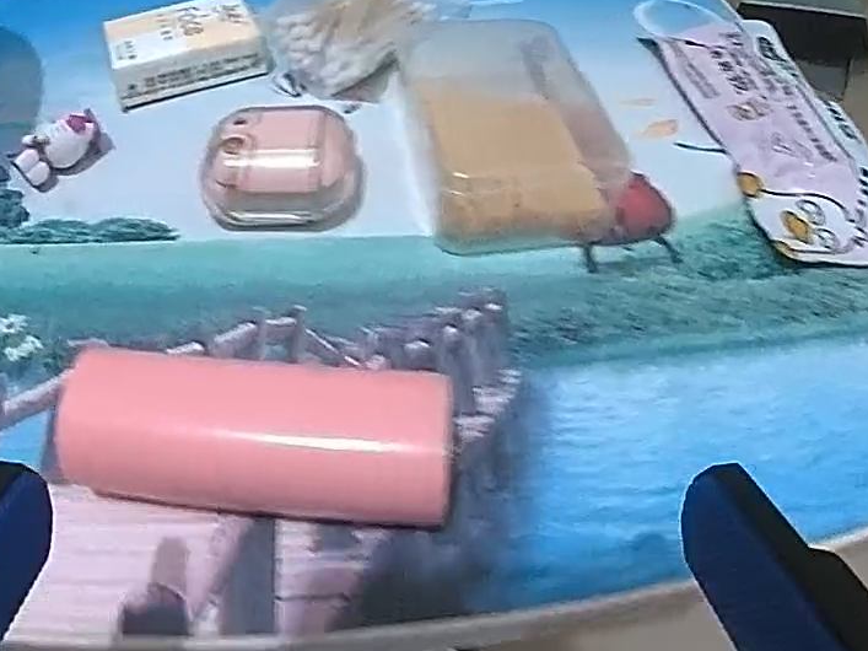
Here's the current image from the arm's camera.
- Would a small pan to the right move the pink case @ (281,168) closer to the edge of the picture?
- Yes
- In a top-to-bottom list of what's in the photo, would the printed packet @ (782,135) be placed after the pink roll @ (257,436)?
- No
